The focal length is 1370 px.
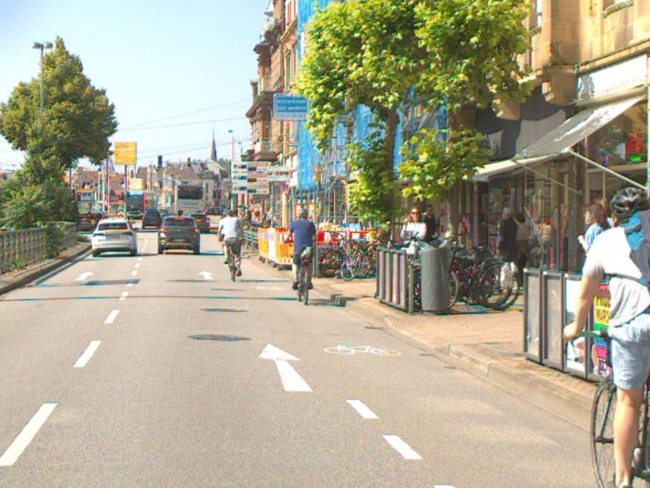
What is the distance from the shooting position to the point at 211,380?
13.3m

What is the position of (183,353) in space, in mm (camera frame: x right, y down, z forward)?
(-1661, 1213, 15972)

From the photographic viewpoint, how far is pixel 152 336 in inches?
713

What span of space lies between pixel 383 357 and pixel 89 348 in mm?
3515

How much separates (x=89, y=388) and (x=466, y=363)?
5026 mm

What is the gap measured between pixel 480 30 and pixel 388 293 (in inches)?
185

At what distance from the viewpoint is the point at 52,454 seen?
357 inches

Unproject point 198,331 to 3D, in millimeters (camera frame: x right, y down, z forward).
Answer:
(-1732, 1149, 18648)

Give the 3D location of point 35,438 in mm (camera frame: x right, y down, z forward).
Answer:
(-2100, 1343, 9839)

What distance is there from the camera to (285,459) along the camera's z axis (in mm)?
8996

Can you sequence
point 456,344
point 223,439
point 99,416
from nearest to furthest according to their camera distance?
point 223,439, point 99,416, point 456,344

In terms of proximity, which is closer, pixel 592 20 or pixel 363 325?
pixel 363 325

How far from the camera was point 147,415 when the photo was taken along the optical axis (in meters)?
11.0

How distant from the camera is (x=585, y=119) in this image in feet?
88.7

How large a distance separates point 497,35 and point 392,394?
42.2 ft

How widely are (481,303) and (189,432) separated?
1416 cm

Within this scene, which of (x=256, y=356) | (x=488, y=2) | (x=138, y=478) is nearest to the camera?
(x=138, y=478)

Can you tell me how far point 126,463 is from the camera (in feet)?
28.8

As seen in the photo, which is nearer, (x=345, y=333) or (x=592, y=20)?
(x=345, y=333)

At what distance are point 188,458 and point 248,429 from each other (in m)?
1.32

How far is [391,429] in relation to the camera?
10.6m

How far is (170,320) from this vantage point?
20.8m
